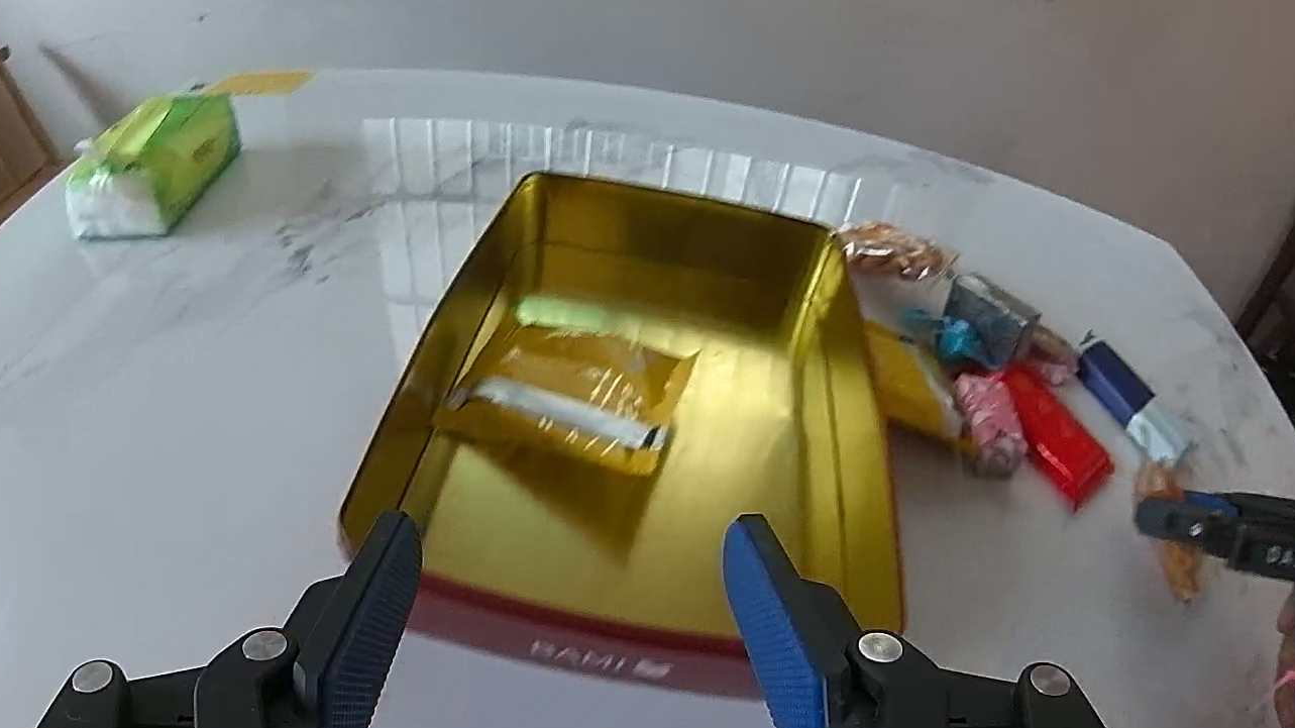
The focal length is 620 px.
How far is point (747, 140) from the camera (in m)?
0.51
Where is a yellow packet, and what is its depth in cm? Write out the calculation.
Position in the image: (579, 394)
Endpoints: (468, 370), (672, 416)
Size in pixels = √((672 - 468)² + (416 - 370)²) = 209 px
Real size ≈ 8.8 cm
Distance from the camera = focal length × real size / size in pixels = 620 × 8.8 / 209 = 26.1 cm
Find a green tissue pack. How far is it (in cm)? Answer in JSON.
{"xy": [137, 180], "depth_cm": 33.5}
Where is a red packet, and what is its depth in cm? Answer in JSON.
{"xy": [1068, 453], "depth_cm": 25.2}
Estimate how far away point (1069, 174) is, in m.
1.06
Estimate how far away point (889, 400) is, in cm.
25.4
